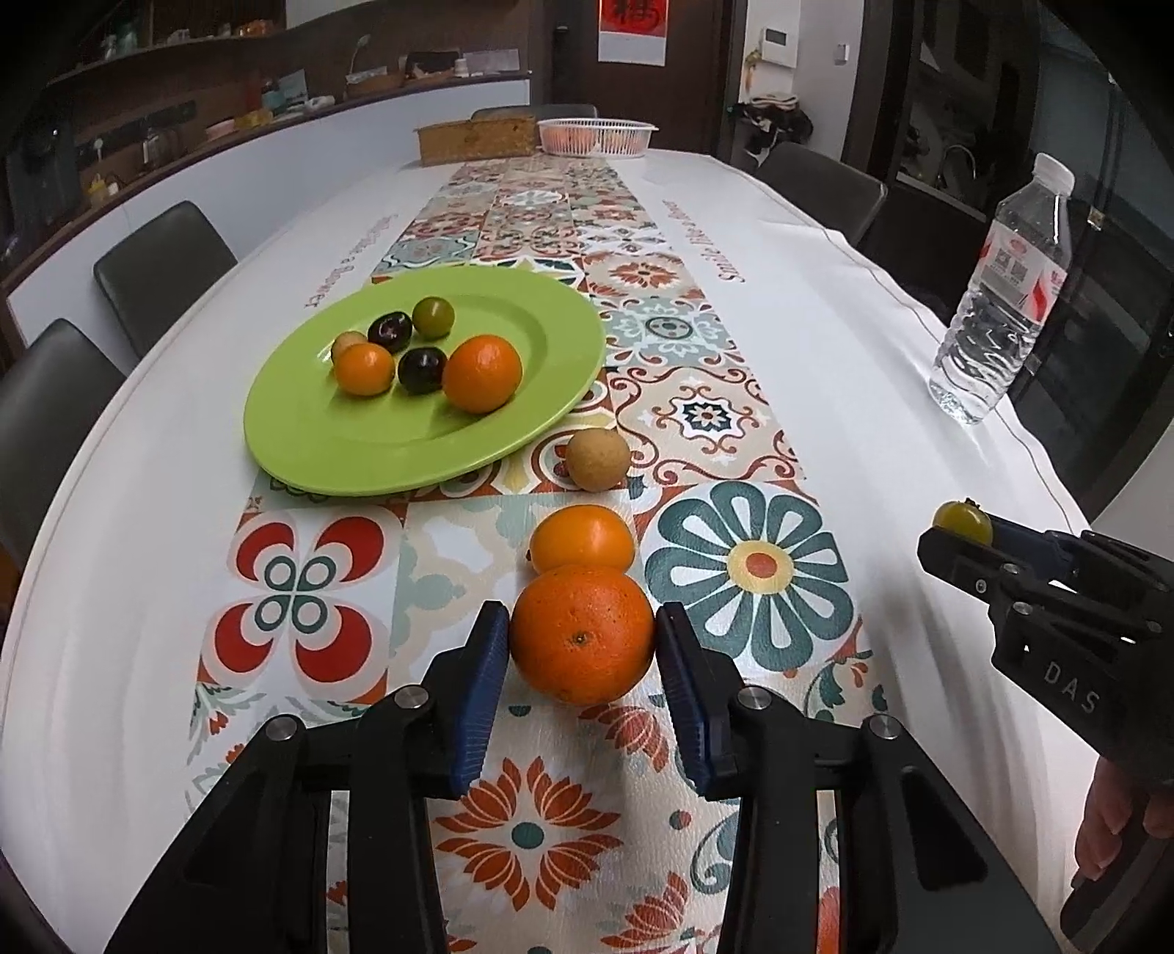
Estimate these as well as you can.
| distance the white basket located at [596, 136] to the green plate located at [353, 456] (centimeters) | 90.7 |
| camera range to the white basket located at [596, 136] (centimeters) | 71.5 |
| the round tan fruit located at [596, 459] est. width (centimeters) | 2.9 |
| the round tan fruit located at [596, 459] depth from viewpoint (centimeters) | 18.4 |
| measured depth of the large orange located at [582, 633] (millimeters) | 107 |
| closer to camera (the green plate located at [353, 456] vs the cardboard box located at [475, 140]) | green plate |
